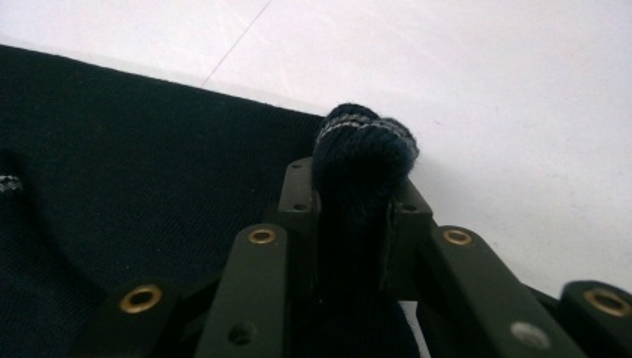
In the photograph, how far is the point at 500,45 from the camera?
0.143m

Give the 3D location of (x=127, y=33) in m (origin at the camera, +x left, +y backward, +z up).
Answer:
(0.109, -0.186, 0.084)

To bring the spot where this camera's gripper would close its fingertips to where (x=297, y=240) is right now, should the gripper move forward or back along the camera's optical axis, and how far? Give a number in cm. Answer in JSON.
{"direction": "back", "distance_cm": 3.5}

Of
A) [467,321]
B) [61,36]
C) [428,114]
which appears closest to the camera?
[467,321]

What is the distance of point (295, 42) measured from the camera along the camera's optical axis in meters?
0.162

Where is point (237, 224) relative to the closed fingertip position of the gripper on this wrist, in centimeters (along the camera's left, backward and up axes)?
(3.4, 0.7, -0.8)

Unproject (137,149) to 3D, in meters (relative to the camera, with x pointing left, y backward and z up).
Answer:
(0.075, -0.135, 0.012)

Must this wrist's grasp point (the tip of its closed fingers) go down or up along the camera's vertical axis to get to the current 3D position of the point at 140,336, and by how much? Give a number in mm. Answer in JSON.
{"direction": "down", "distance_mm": 18}

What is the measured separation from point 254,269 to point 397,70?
0.378ft

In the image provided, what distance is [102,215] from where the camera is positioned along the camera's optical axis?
0.118 meters

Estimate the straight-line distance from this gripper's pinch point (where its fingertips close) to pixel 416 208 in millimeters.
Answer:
40

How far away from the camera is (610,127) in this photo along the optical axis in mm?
116

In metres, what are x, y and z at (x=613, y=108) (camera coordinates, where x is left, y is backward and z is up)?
(-0.111, -0.120, 0.026)

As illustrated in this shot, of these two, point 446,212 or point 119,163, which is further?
point 119,163

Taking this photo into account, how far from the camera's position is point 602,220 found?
101 mm

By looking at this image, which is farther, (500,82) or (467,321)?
(500,82)

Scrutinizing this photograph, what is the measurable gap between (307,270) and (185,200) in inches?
2.34

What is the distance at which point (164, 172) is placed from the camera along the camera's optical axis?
4.93 inches

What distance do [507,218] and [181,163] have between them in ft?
0.389

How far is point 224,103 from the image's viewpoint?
0.141 m

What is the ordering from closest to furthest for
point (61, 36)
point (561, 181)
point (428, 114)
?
point (561, 181)
point (428, 114)
point (61, 36)

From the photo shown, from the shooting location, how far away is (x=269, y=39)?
16.6cm

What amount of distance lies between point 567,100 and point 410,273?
0.102 meters

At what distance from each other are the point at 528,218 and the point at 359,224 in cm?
6.0

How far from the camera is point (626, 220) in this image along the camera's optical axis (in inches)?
3.93

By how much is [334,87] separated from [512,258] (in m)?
0.094
